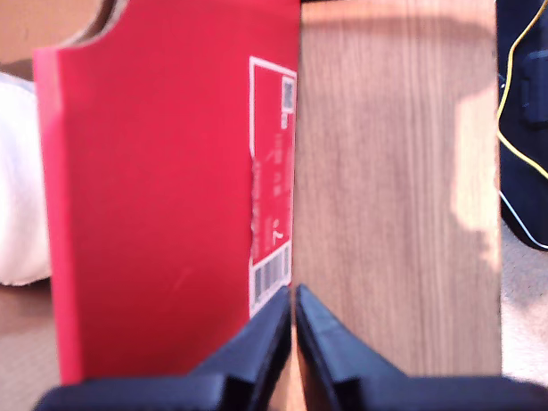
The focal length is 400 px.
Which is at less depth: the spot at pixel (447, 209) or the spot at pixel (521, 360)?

The spot at pixel (447, 209)

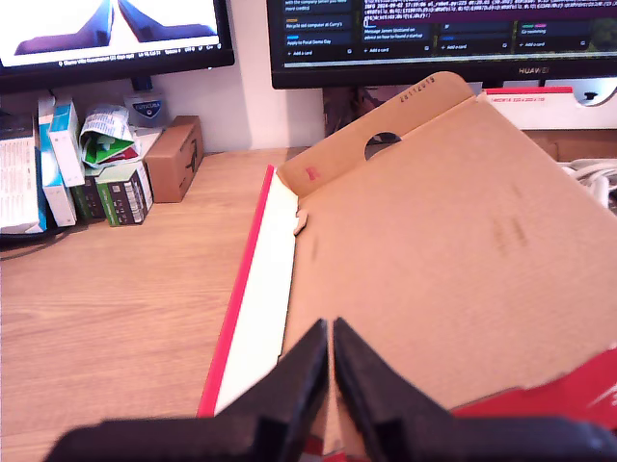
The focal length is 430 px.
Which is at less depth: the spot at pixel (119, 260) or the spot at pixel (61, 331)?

The spot at pixel (61, 331)

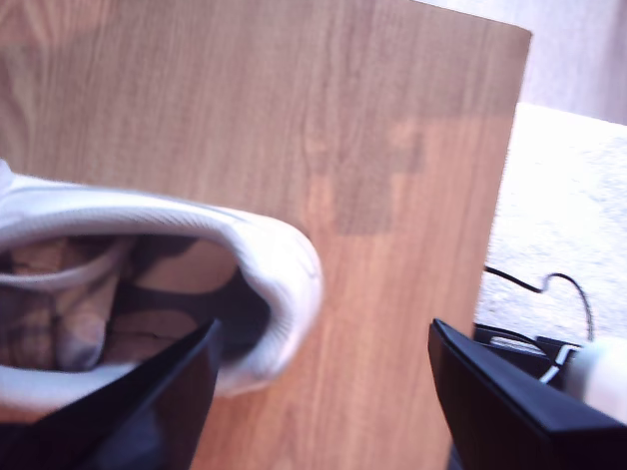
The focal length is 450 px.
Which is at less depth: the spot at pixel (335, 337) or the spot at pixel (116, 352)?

The spot at pixel (116, 352)

